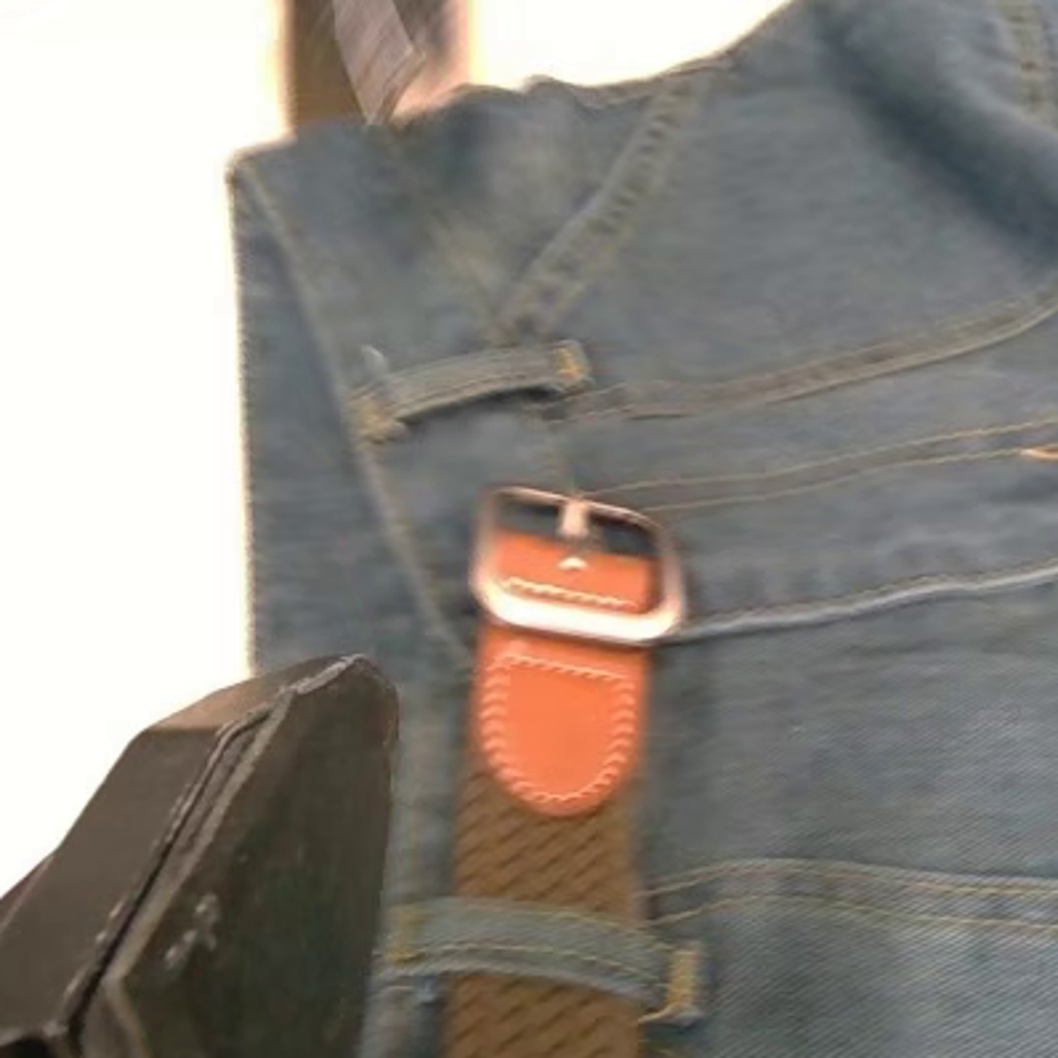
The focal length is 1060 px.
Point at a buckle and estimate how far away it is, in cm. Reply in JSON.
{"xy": [511, 607], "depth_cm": 19.3}
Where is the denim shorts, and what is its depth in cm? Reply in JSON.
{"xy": [1027, 307], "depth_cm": 26.9}
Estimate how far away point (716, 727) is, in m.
0.20
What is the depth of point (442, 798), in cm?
18.2
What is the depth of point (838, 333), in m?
0.27
